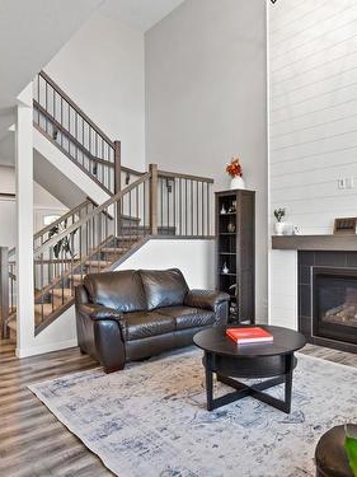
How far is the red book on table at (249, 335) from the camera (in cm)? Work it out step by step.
Edges: (227, 336), (270, 333)
Actual size ~ 33.6 cm
Size in the image = sqrt((270 - 227)**2 + (336 - 333)**2) = 43 px
Focal length ~ 360 px
Depth = focal length * actual size / size in the image = 360 * 33.6 / 43 = 281.3 cm
